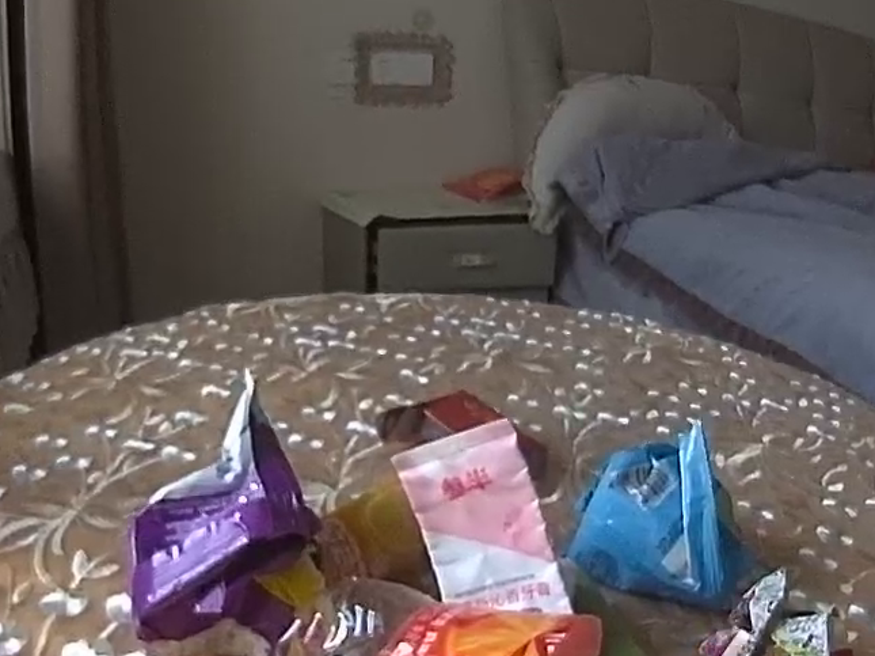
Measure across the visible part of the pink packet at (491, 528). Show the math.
Physical size: about 4.6 cm
Edge pixels: (428, 551), (540, 512)
Apparent size = sqrt((540 - 428)^2 + (551 - 512)^2) = 119 px
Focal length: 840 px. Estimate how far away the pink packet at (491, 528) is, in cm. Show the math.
Distance = focal length * physical size / apparent size = 840 * 4.6 / 119 = 32.5 cm
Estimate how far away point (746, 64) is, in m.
2.133
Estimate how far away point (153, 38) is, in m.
1.792
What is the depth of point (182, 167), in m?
1.954
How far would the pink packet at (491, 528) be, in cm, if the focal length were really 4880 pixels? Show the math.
Distance = focal length * physical size / apparent size = 4880 * 4.6 / 119 = 188.6 cm
